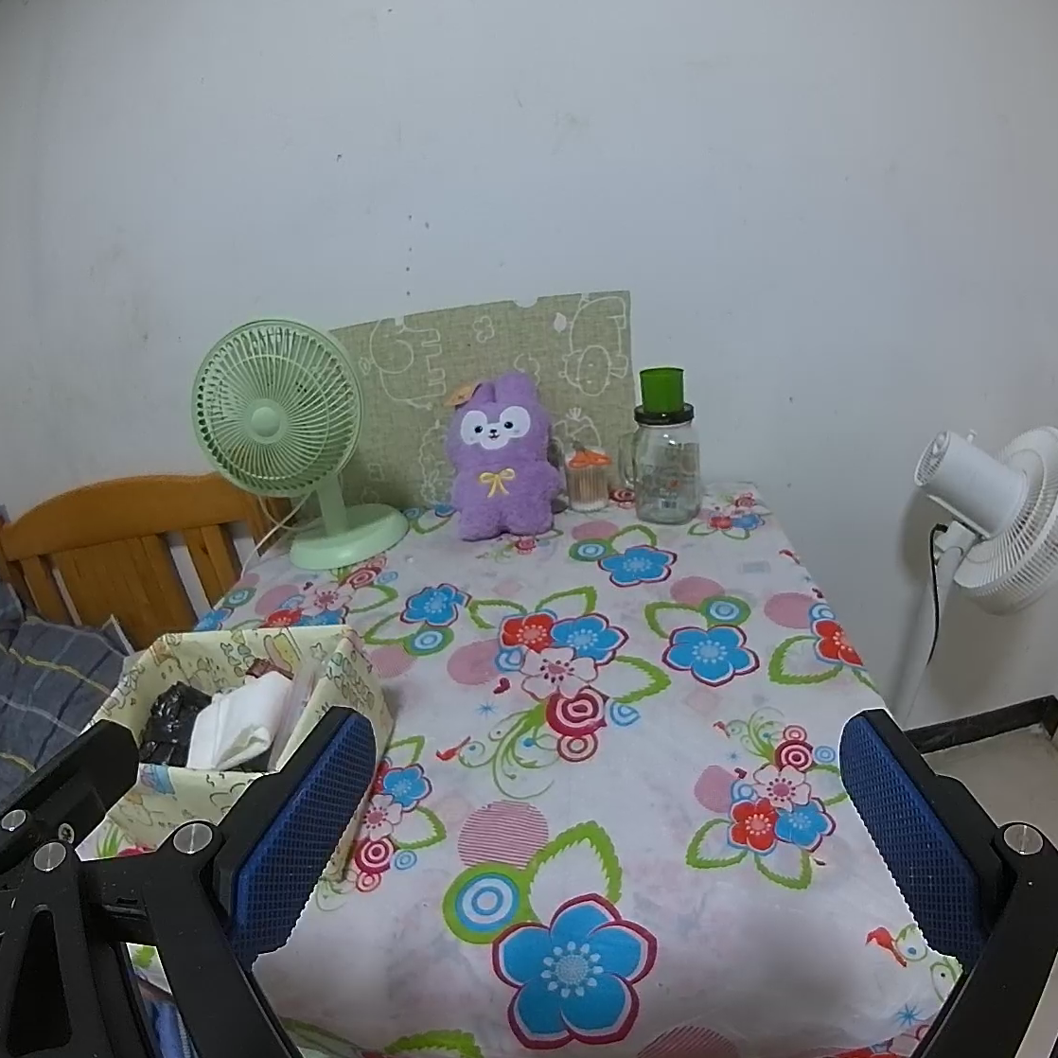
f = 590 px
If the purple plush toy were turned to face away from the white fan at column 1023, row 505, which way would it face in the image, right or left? left
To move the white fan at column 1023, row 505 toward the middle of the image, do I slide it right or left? left
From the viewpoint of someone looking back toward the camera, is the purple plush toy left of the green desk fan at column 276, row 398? yes
